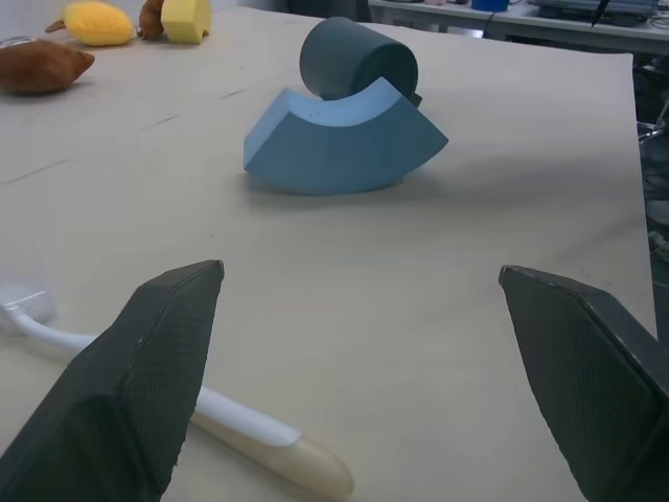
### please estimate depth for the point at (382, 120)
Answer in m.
0.247 meters.

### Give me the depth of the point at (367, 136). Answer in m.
0.251 meters.

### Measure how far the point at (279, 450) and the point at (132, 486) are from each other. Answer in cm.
7.5 centimeters.

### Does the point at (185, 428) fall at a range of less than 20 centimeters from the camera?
Yep.

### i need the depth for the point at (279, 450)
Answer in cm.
13.0 centimeters.

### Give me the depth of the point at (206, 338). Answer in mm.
89 millimeters.

